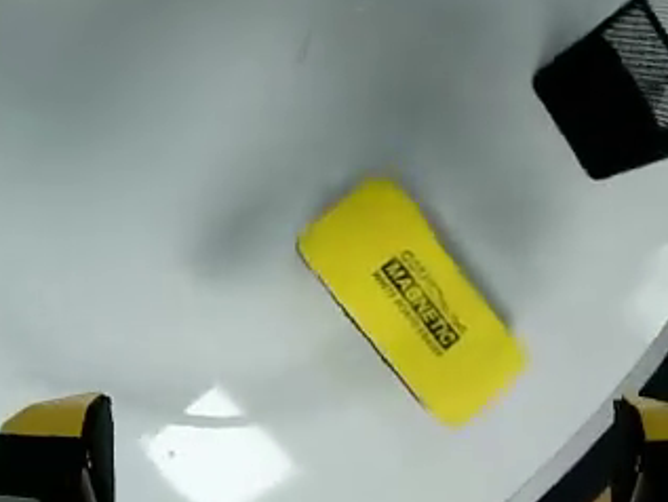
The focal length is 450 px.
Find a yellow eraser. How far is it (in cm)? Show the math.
Location: (374, 249)
Edge pixels: (369, 338), (456, 268)
Span in the image = sqrt((456 - 369)**2 + (338 - 268)**2) = 112 px
Real span ~ 4.7 cm
Distance from the camera = focal length * real span / span in the image = 450 * 4.7 / 112 = 18.9 cm
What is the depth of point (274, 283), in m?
0.198
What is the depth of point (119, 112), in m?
0.195
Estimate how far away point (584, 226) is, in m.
0.224
